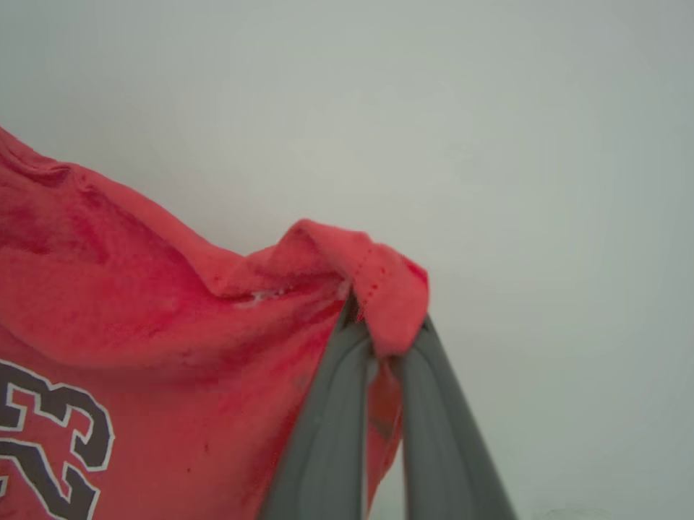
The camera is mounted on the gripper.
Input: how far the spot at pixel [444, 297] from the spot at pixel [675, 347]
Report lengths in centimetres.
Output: About 22.1 centimetres apart.
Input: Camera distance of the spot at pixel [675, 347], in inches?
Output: The spot at pixel [675, 347] sits about 11.6 inches away.
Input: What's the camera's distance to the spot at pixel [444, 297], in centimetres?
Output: Roughly 32.7 centimetres from the viewpoint.
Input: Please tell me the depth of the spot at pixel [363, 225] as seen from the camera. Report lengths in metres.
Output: Depth: 0.318 metres.
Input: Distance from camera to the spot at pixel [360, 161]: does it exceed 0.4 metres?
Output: No.
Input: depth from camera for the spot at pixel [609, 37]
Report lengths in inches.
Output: That's 10.9 inches.
